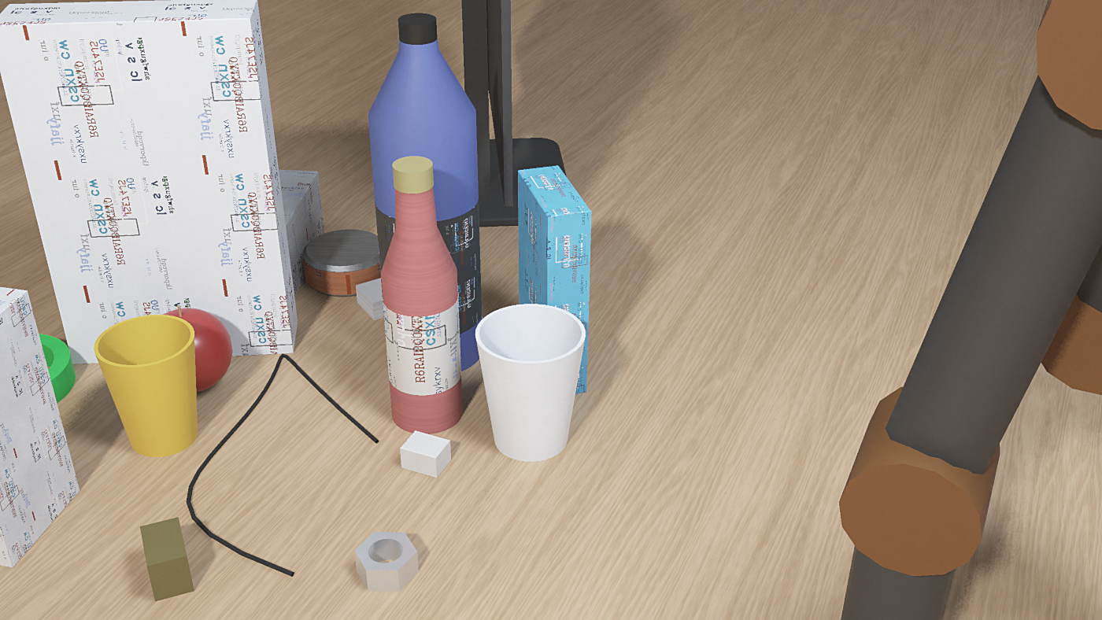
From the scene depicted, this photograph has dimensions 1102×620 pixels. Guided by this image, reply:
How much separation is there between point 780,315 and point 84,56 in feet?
2.16

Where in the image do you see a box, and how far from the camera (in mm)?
(152,164), 976 mm

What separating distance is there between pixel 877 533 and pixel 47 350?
75.5 centimetres

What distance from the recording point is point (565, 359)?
0.90 metres

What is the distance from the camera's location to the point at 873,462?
0.61m

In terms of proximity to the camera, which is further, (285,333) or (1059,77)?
(285,333)

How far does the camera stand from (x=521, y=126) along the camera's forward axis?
1.54 metres

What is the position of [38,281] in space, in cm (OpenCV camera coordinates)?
(-51.6, -2.9, 119.4)

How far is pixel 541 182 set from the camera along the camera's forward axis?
985 millimetres

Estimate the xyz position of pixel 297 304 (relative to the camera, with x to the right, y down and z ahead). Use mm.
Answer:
(-247, -6, 1159)

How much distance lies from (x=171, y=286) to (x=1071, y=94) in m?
0.78

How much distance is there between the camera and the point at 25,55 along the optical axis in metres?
0.92

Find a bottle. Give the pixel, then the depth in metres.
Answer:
(420, 308), 0.920 metres

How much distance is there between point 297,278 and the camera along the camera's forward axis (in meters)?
1.18

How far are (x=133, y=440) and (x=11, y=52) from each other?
0.32 meters

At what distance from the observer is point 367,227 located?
129.7cm

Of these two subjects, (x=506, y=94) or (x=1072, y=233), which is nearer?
(x=1072, y=233)

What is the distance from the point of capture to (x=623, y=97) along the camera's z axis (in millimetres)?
1630

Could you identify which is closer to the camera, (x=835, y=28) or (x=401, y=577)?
(x=401, y=577)
